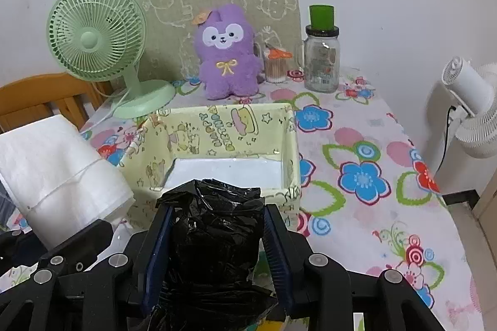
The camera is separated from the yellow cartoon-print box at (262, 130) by 0.35 m.
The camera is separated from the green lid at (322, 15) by 0.43 m.
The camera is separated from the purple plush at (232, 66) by 0.53 m.
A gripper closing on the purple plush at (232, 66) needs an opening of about 0.12 m.
